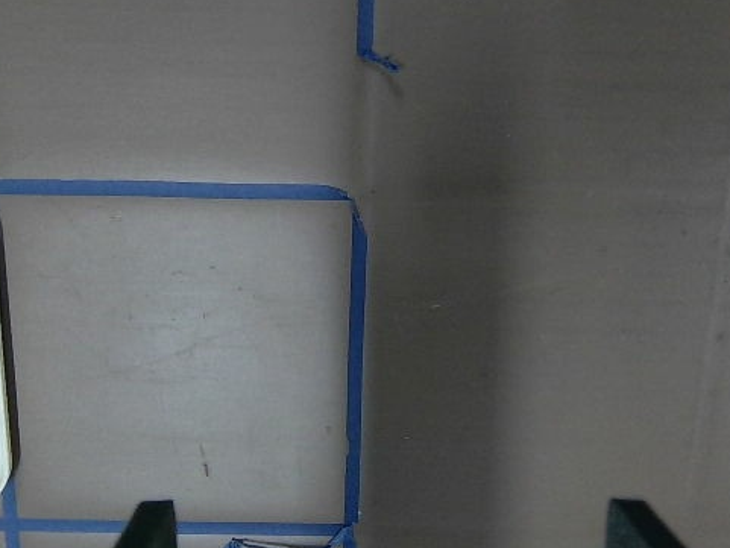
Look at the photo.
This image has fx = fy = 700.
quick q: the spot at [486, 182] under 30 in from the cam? Yes
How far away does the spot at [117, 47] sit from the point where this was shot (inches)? Approx. 16.9 in
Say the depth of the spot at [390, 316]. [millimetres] Approx. 471 mm
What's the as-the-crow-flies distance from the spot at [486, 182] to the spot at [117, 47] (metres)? Approx. 0.246 m
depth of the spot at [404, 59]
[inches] Approx. 17.2 in
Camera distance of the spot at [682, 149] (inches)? Approx. 17.9 in
